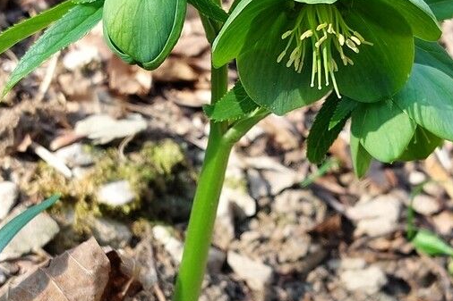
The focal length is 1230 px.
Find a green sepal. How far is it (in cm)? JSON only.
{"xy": [400, 2], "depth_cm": 25.3}
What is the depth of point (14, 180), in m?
0.37
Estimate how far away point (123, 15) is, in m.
0.25
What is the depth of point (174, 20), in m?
0.25
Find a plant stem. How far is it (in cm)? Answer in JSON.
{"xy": [192, 274], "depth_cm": 29.4}
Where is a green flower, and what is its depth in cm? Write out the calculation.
Location: (324, 37)
Edges: (213, 52), (437, 23)
Size in pixels = √((437 − 213)² + (52 − 23)²) = 226 px
Physical size ≈ 4.9 cm
Distance from the camera = focal length × physical size / size in pixels = 1230 × 4.9 / 226 = 26.7 cm
